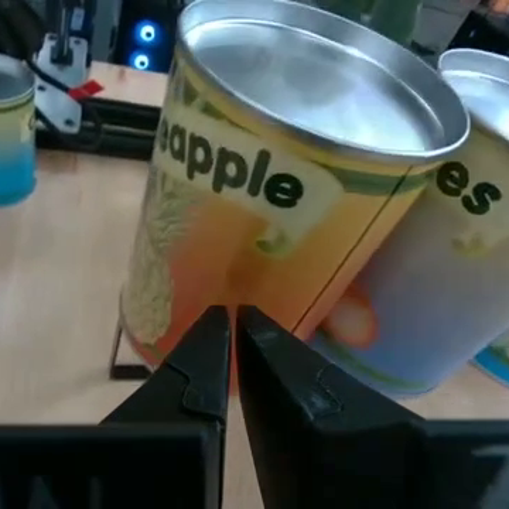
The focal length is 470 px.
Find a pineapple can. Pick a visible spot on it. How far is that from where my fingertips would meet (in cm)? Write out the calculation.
Where the fingertips would meet: at (242, 333), depth ≈ 10.9 cm
Pineapple can: at (284, 212), depth ≈ 9.2 cm
Ahead = object depth - fingertip depth = 9.2 - 10.9 = -1.7 cm
Right of the fingertips ≈ 0.7 cm
Down from the fingertips ≈ -2.7 cm
Distance = √(ahead² + right² + down²) = √((-1.7)² + 0.7² + (-2.7)²) = 3.3 cm
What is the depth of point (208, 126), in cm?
8.9
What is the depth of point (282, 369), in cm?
7.4
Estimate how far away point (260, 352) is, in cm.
8.1
